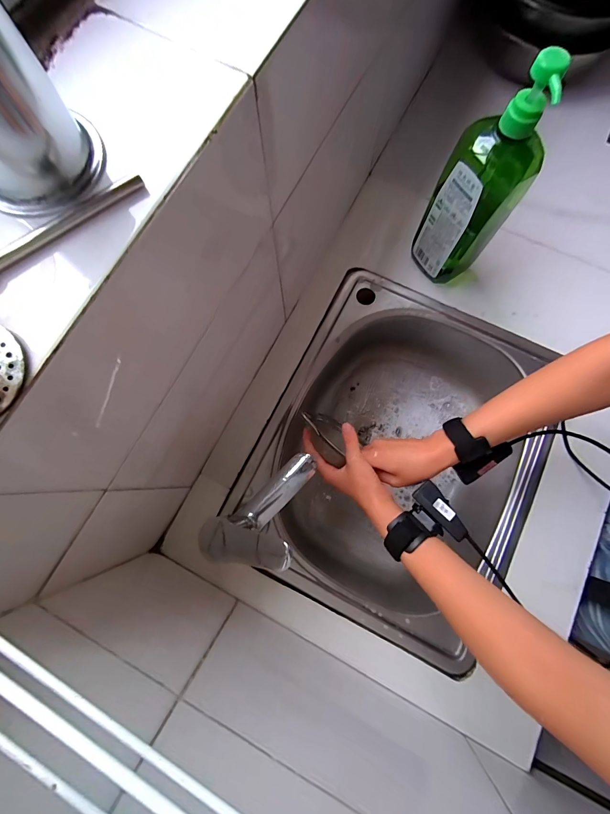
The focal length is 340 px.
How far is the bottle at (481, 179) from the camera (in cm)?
43.8
